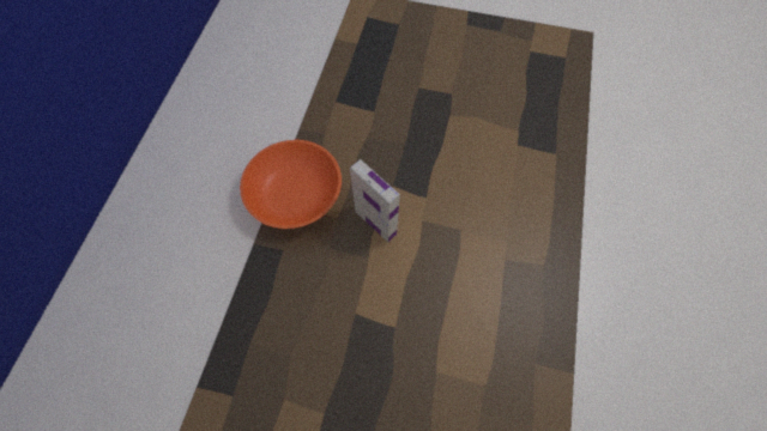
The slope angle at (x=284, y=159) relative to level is 46 deg.
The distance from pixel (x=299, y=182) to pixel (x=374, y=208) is 4.1 in.
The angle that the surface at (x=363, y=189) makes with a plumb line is 1 deg.
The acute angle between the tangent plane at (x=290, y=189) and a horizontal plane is 0 deg.
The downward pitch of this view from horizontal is 65 deg.
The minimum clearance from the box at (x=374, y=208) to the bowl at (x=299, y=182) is 0.6 in.
